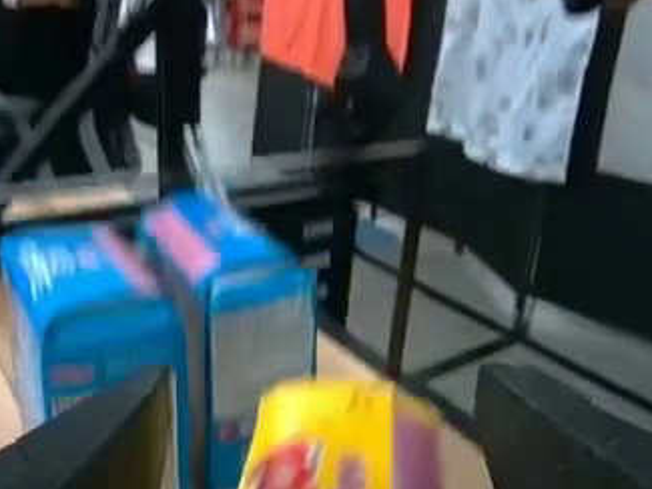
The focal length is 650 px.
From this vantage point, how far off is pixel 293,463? Estimated at 11.5 centimetres.
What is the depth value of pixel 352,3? I'd estimate 71.3 centimetres.
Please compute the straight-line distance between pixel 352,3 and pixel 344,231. About 26.4 centimetres.
